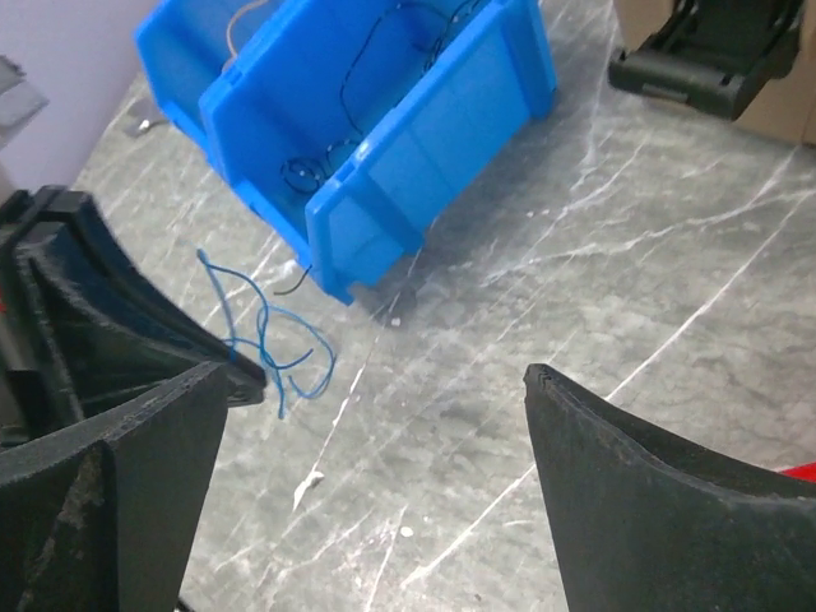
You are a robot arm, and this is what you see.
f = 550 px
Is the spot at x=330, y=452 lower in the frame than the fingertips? yes
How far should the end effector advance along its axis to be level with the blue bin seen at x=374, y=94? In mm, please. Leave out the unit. 359
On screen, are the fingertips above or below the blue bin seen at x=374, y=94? below
